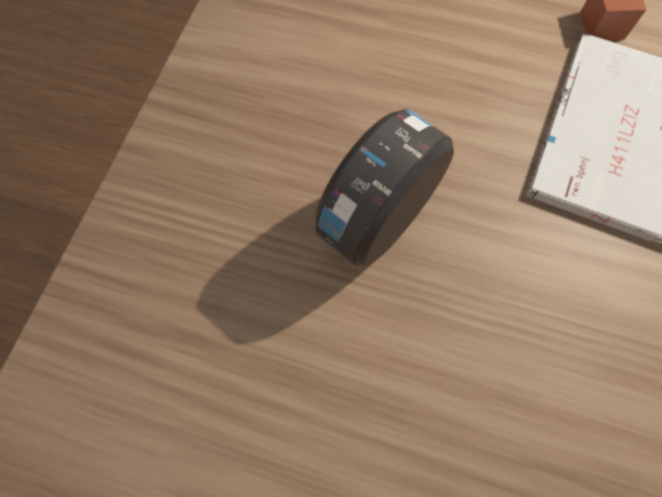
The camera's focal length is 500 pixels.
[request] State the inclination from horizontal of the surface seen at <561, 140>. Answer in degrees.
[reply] 0
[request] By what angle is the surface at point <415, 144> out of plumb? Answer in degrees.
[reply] 77
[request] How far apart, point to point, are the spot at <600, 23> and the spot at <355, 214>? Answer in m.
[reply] 0.252
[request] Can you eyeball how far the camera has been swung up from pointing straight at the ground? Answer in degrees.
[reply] 21
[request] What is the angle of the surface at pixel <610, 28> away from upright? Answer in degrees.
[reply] 0
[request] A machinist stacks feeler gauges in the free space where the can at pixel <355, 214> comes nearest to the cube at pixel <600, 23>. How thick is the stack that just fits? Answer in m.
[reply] 0.170
